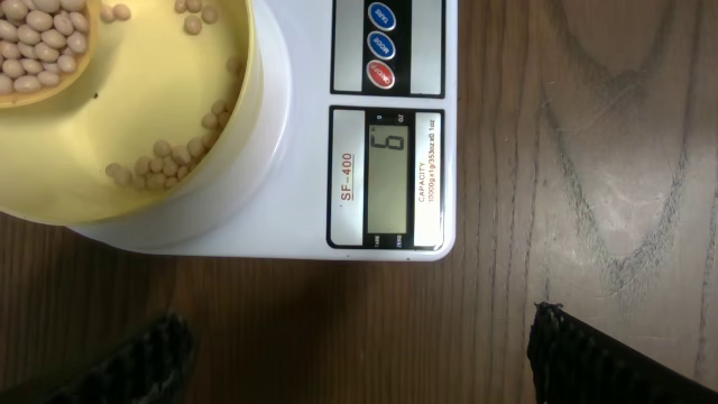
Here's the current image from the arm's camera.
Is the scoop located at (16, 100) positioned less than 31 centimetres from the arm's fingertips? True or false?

True

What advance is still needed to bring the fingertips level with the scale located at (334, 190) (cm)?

9 centimetres

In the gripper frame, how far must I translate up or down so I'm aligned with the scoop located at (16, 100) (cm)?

Up 5 centimetres

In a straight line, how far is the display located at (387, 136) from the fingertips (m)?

0.11 metres

